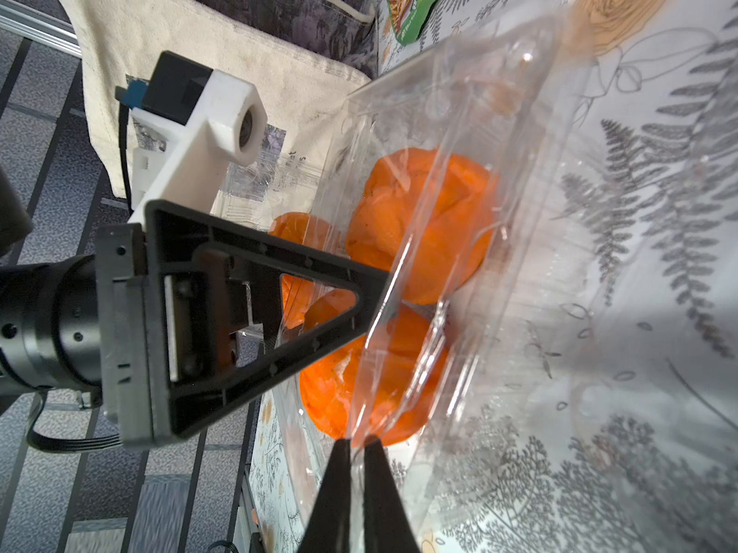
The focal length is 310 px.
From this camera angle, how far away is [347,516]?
0.065m

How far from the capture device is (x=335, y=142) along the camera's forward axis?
369 millimetres

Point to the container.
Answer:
(456, 143)

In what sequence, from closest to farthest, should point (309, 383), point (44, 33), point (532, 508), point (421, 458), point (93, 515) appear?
point (532, 508)
point (309, 383)
point (421, 458)
point (93, 515)
point (44, 33)

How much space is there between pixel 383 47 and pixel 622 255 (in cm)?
33.0

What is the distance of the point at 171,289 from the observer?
0.088 meters

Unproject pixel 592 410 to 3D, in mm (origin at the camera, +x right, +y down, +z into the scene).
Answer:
(70, 40, 102)

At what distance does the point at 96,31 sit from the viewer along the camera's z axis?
10.55 inches

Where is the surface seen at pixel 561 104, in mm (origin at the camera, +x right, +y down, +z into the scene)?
(78, -66, 132)

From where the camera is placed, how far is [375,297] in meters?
0.132

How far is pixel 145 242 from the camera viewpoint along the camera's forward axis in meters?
0.103

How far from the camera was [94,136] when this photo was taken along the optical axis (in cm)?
34.6

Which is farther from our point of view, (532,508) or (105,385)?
(532,508)

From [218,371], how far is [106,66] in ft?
1.192

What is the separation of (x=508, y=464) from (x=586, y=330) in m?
0.057

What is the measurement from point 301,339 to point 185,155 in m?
0.089

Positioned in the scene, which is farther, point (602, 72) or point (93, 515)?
point (93, 515)

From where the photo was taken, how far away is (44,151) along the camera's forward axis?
532 mm
